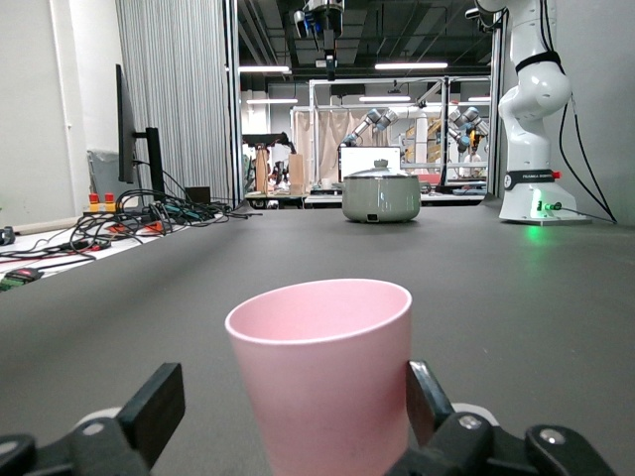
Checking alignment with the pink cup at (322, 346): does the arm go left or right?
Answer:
It's right for the pink cup at (322, 346).
